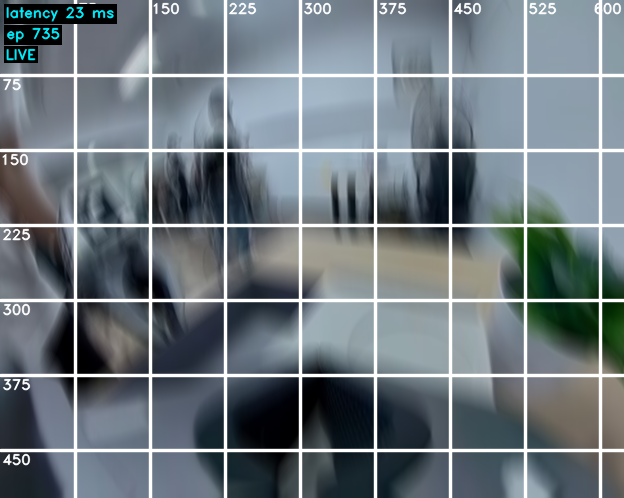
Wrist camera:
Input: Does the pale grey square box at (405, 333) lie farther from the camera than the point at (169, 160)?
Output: No.
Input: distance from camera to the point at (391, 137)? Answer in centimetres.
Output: 220
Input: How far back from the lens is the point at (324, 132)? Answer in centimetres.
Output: 259
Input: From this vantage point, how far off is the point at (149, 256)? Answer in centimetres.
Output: 21
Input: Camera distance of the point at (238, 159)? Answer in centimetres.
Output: 154
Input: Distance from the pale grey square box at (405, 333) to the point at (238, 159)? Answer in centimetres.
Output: 177
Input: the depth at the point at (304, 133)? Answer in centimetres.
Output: 273
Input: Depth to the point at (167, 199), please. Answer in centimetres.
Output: 358
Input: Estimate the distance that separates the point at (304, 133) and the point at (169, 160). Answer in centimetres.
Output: 272
